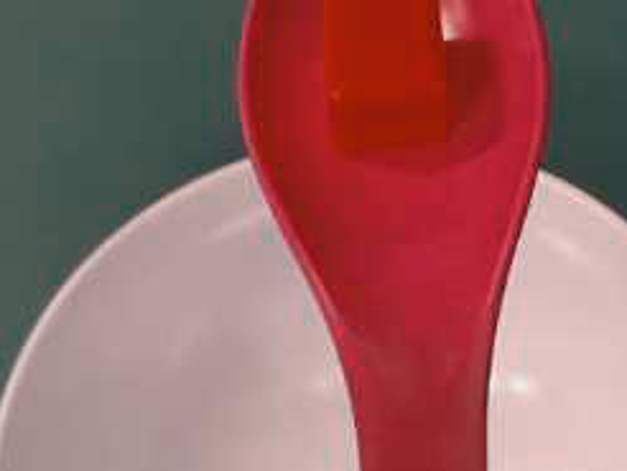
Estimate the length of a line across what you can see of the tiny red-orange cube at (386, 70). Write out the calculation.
True size: about 1.2 cm
Endpoints: (326, 75), (448, 66)
Size in pixels = sqrt((448 - 326)^2 + (75 - 66)^2) = 122 px
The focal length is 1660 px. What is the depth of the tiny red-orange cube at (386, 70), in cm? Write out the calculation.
Depth = focal length * true size / size in pixels = 1660 * 1.2 / 122 = 16.3 cm
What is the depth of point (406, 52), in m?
0.163
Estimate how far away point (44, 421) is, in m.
0.340
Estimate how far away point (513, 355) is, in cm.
36.8
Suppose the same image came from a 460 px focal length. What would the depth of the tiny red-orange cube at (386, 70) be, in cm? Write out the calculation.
Depth = focal length * true size / size in pixels = 460 * 1.2 / 122 = 4.5 cm
